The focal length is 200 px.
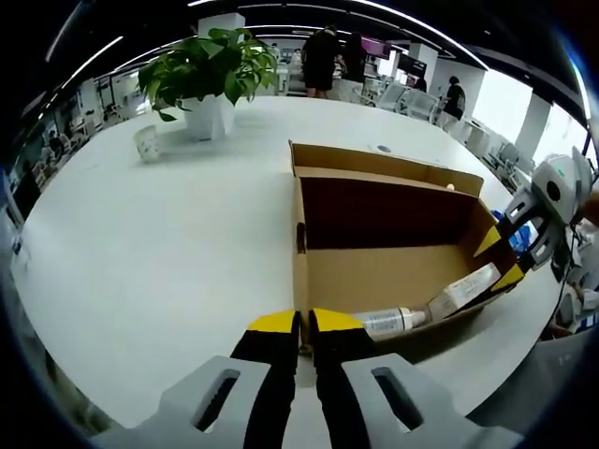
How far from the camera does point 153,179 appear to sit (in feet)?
1.05

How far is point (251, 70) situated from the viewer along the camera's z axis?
0.37 meters

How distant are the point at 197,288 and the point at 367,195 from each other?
22.1 cm

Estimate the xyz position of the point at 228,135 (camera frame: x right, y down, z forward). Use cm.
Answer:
(-21.2, -23.8, 47.0)

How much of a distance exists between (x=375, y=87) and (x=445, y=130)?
1583 millimetres

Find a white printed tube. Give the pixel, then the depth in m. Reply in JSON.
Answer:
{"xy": [465, 287], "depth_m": 0.148}

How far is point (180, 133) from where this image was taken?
487mm

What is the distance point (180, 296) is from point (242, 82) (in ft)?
1.37

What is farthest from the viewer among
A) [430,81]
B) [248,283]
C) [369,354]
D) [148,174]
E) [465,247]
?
[430,81]

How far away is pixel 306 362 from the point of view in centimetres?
15.6

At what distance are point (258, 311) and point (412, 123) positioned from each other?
1.03 metres

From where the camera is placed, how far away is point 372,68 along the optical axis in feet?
8.02

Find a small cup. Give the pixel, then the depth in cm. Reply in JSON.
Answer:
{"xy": [147, 142], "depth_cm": 33.2}

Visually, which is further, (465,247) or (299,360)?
(465,247)

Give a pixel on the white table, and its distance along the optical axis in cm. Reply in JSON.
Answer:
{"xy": [168, 253], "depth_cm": 21.7}

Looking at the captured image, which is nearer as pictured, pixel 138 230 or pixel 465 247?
pixel 138 230

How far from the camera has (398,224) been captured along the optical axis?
0.25 meters

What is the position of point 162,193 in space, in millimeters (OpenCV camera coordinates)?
(-269, -56, 294)

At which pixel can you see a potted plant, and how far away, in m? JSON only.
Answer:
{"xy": [211, 70], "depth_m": 0.282}

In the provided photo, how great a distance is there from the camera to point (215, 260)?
8.68 inches

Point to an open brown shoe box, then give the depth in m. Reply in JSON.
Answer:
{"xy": [393, 210], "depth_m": 0.233}

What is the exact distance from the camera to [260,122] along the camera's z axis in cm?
54.8
